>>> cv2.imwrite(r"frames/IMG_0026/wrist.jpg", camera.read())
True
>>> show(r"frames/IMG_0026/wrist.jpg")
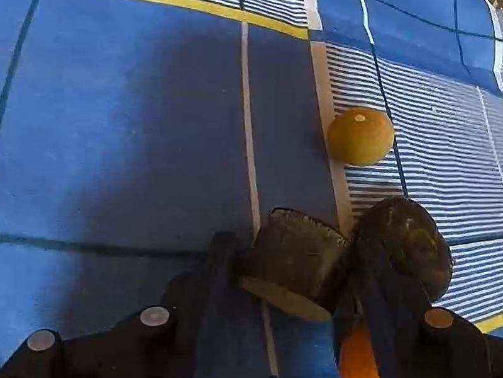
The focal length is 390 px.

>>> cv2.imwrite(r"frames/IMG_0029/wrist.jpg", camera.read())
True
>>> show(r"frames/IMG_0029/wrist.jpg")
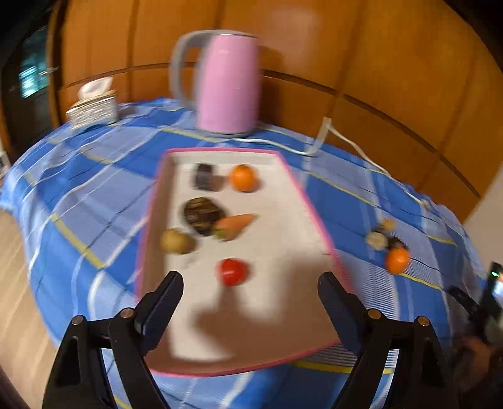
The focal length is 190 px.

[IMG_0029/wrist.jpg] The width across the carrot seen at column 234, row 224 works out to two centimetres.
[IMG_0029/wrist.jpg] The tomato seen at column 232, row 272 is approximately three centimetres in width.
